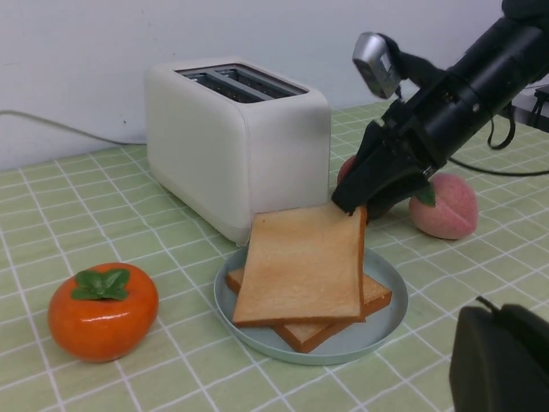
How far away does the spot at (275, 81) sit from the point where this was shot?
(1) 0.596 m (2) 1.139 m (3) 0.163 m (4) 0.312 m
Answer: 1
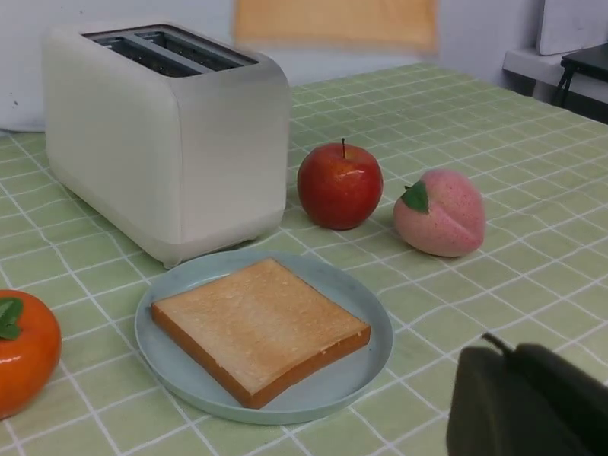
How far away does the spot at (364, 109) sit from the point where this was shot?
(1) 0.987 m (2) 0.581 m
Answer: 1
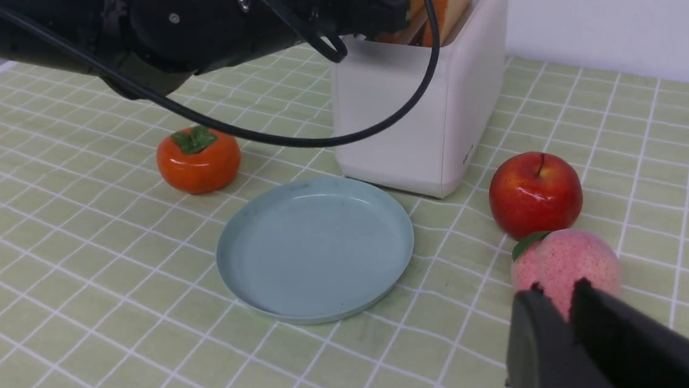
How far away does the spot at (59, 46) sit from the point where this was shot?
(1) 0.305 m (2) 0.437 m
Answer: 1
